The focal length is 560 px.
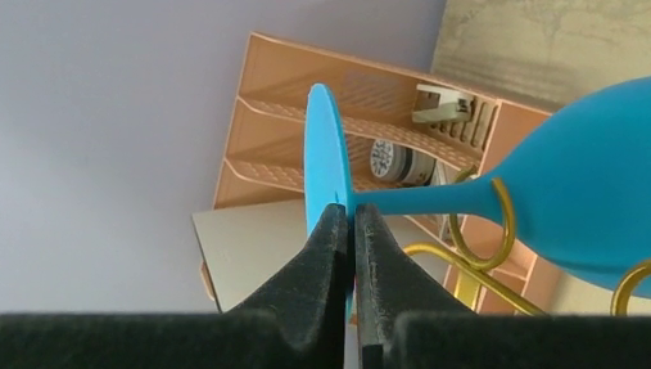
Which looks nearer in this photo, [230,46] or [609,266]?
[609,266]

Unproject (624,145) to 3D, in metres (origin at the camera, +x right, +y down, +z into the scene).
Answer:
(0.086, -0.011, 0.154)

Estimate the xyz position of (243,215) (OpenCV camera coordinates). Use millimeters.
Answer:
(-103, 38, 717)

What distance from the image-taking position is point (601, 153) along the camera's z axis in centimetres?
15.5

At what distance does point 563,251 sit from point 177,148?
2.090 ft

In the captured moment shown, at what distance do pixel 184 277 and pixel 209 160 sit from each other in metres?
0.167

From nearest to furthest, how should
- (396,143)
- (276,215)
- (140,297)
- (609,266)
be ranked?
1. (609,266)
2. (396,143)
3. (276,215)
4. (140,297)

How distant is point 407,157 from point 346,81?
0.130 meters

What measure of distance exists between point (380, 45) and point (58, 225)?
19.29 inches

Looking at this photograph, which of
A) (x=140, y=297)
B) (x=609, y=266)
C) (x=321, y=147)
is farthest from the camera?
(x=140, y=297)

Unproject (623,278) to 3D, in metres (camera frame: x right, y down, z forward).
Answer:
(0.083, 0.026, 0.152)

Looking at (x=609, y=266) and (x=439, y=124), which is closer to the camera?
(x=609, y=266)

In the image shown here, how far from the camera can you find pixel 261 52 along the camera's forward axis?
2.217 feet

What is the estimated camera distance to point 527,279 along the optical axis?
0.541 metres

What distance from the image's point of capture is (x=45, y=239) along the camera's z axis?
0.706 meters

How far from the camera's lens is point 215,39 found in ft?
2.343

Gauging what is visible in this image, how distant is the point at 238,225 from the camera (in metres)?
0.692

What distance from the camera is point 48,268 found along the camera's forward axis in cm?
71.6

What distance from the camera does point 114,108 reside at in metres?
0.693

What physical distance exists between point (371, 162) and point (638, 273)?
632mm

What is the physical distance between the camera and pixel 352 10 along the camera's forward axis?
2.535ft

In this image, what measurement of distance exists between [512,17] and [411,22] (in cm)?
18.5

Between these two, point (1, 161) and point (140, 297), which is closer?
point (1, 161)
